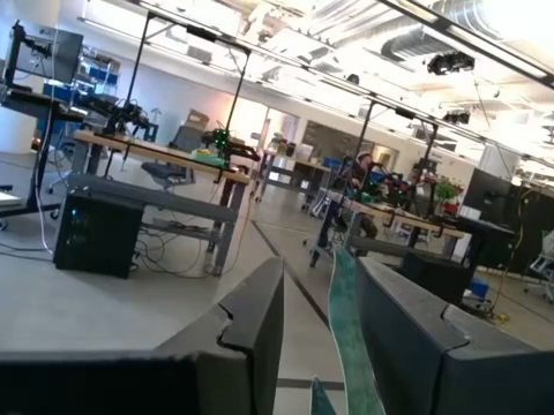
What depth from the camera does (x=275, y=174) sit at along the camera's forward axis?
4914 millimetres

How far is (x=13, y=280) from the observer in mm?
2118

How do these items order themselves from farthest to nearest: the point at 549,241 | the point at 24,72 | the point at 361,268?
the point at 549,241
the point at 24,72
the point at 361,268

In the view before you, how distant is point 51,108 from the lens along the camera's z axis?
275.0 centimetres

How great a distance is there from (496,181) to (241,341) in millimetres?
4660

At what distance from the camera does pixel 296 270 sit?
3492 mm

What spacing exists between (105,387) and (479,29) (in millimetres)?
3138

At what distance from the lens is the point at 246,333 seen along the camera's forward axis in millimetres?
63

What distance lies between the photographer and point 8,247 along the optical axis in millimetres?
2463

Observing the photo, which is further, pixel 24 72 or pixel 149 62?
pixel 149 62

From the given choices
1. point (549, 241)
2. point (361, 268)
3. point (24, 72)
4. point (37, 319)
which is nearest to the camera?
point (361, 268)

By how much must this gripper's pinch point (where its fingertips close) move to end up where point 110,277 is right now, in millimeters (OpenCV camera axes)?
(-1103, 437, 2367)

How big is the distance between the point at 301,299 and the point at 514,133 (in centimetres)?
323.7

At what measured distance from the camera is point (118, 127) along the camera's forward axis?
2.80 meters

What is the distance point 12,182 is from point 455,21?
12.871ft

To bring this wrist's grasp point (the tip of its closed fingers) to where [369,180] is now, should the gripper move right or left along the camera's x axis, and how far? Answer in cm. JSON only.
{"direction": "right", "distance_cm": 87.3}

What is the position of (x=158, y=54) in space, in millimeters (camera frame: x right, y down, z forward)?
(-1361, -1765, 4365)

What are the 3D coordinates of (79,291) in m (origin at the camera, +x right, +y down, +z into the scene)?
(-1.148, 0.487, 2.199)

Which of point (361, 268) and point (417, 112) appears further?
point (417, 112)

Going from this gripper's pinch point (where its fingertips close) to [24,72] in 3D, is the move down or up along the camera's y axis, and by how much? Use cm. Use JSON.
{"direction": "up", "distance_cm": 98.5}

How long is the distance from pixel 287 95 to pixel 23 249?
3.37 metres

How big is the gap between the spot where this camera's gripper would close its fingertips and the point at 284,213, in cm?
491.9

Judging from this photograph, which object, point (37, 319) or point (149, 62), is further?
point (149, 62)

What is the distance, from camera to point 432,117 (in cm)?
446.7

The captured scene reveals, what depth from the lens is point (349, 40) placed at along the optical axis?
4154 millimetres

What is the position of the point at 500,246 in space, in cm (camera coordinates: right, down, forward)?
(245.5, 42.5, 398.3)
